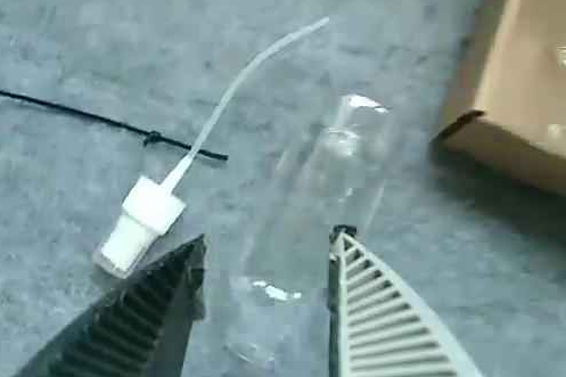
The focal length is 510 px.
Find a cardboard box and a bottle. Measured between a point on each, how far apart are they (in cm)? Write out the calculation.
Cardboard box: pixel (511, 90), depth ~ 23.6 cm
Bottle: pixel (327, 185), depth ~ 23.0 cm
Gap in the image plane ~ 9.5 cm
Depth gap = 23.6 - 23.0 = 0.6 cm
Distance = sqrt(gap in the image plane**2 + depth gap**2) = sqrt(9.5**2 + 0.6**2) = 9.5 cm
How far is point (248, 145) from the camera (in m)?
0.23
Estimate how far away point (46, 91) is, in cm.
24.3
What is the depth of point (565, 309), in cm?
21.5
